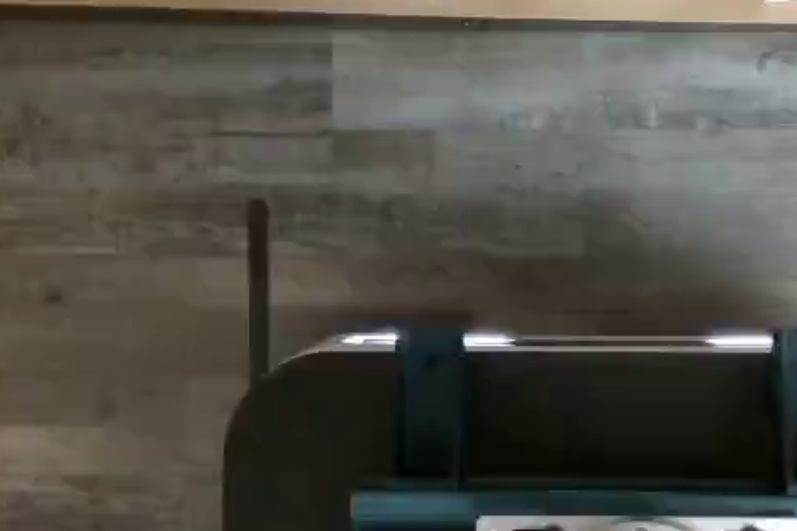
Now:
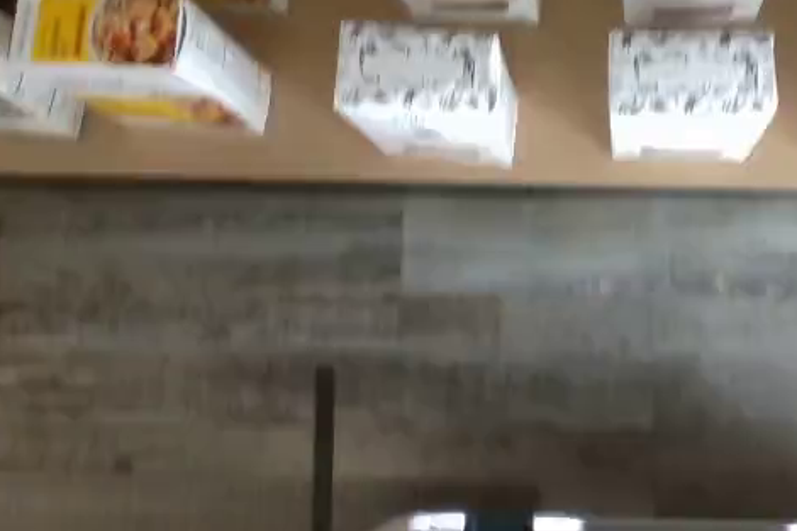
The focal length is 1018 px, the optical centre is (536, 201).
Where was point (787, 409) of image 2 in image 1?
[712, 238]
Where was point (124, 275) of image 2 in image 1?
[44, 109]
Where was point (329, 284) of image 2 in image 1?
[258, 118]
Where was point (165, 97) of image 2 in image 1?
out of view
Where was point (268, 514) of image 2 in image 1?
[207, 344]
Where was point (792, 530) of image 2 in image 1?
[710, 337]
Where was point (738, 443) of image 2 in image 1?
[664, 271]
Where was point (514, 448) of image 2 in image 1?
[448, 278]
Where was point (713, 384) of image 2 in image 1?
[641, 215]
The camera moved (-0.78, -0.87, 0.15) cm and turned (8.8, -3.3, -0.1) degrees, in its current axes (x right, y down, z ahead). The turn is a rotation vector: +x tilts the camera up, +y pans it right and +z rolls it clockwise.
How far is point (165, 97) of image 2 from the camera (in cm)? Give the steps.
Same point in image 1: out of view, so can't triangulate
Depth ≈ 85.1 cm
